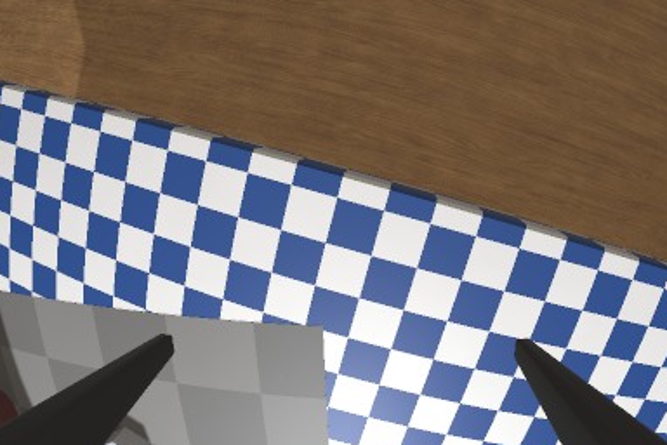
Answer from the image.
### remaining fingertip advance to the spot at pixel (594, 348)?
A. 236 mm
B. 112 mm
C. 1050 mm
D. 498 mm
B

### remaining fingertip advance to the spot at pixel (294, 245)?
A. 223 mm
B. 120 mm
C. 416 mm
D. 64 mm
B

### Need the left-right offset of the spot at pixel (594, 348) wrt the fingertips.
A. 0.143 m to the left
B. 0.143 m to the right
B

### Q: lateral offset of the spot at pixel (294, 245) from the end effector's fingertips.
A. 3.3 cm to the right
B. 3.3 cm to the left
B

